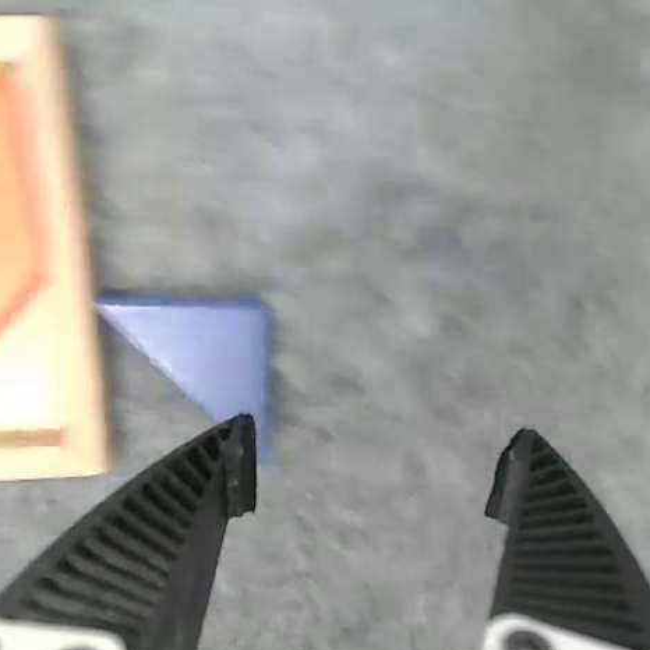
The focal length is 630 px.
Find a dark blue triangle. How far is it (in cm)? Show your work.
Pixel: (202, 353)
Endpoints: (179, 385), (257, 298)
Apparent size = sqrt((257 - 179)^2 + (385 - 298)^2) = 117 px
Actual size: about 3.4 cm
Depth = focal length * actual size / apparent size = 630 * 3.4 / 117 = 18.3 cm
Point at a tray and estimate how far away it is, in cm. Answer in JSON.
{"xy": [77, 293], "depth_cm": 17.4}
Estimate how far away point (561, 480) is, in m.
0.10
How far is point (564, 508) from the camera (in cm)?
9.9
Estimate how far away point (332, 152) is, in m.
0.18
